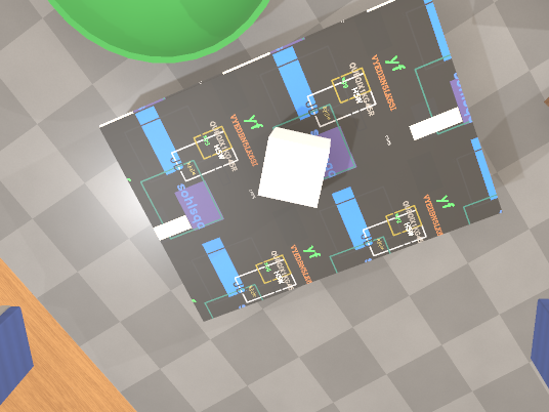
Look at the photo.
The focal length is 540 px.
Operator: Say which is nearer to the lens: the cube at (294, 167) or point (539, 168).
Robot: The cube at (294, 167)
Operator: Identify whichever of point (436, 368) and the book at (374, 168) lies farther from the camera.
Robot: Point (436, 368)
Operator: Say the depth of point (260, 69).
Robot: About 262 mm
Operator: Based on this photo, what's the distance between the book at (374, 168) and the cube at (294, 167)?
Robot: About 48 mm
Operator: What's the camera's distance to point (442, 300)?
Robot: About 325 mm
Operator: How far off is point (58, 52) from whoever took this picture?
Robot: About 306 mm
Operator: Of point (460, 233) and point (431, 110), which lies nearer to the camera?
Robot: Point (431, 110)
